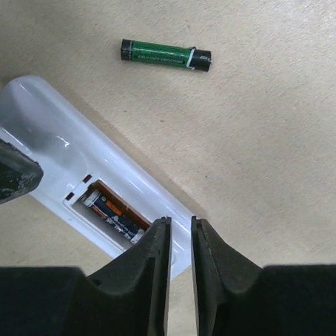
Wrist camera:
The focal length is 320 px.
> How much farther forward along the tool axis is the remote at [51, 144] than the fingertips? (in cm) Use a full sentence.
Projected onto the approach axis, the distance from the fingertips to the remote at [51, 144] comes to 2.9 centimetres.
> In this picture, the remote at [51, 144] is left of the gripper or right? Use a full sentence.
Compared with the jaws, the remote at [51, 144] is off to the left.
